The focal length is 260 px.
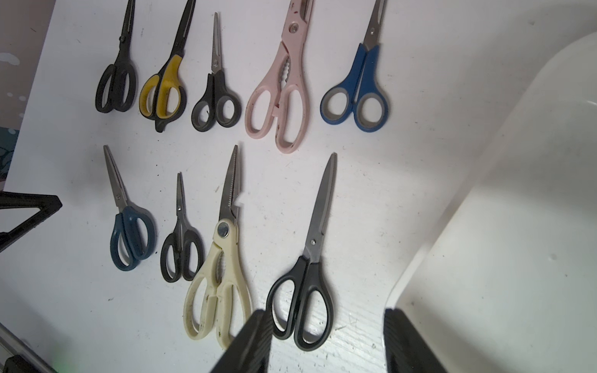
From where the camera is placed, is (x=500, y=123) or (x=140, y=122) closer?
(x=500, y=123)

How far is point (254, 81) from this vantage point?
0.294m

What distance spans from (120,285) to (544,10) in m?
0.517

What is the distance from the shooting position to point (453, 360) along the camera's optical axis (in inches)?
7.77

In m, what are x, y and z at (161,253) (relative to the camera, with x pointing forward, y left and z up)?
(0.324, 0.159, -0.072)

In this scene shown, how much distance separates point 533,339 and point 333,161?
0.657 feet

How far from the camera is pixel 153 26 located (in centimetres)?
36.7

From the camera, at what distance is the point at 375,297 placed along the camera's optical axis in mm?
226

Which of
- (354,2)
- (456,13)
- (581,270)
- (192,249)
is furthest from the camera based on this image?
(192,249)

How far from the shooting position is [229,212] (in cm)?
28.6

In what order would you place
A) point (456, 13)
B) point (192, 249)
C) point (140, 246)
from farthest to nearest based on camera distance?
point (140, 246)
point (192, 249)
point (456, 13)

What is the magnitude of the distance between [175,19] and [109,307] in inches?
14.04

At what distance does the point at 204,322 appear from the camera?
0.939 feet

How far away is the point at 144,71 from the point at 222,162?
0.183 meters

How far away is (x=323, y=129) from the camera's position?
0.842ft

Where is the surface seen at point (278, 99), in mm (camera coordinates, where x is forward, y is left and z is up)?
(277, 20, 87)

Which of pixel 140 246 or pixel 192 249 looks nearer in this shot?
pixel 192 249

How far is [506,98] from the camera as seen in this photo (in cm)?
19.3

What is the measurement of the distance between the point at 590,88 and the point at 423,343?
22.8cm

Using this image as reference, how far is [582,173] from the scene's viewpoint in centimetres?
16.8

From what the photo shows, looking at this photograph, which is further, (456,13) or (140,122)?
(140,122)

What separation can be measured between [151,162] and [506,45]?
399 millimetres

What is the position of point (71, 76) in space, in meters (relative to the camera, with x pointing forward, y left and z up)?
(0.431, 0.350, 0.160)
